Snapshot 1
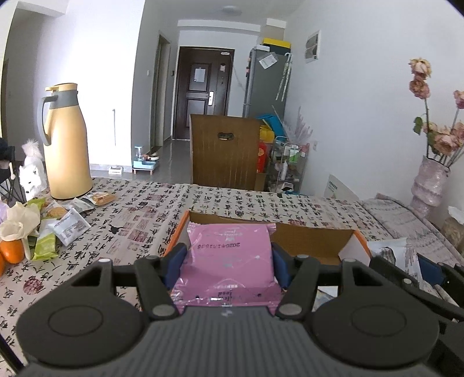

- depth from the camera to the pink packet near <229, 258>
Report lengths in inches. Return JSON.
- {"answer_in": 5.1}
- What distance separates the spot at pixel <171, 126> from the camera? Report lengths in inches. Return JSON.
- {"answer_in": 170.5}
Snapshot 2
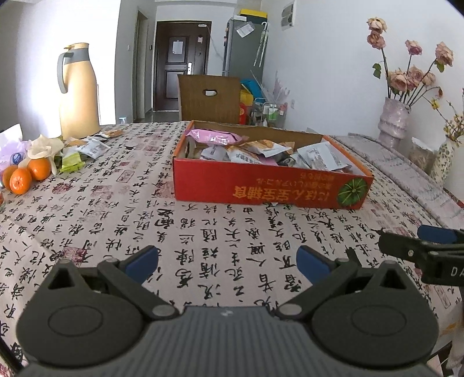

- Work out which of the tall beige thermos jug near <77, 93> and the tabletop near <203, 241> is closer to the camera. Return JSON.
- {"answer": "tabletop"}
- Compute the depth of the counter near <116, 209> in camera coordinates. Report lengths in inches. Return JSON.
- {"answer_in": 11.2}
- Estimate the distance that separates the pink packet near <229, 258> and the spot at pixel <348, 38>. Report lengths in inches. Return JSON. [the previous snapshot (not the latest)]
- {"answer_in": 70.9}
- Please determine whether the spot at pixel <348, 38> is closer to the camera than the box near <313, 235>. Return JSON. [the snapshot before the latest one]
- {"answer": false}
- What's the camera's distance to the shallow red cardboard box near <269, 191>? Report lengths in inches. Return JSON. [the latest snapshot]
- {"answer_in": 12.3}
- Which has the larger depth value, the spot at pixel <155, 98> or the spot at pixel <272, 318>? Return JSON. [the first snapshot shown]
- {"answer": "spot at pixel <155, 98>"}
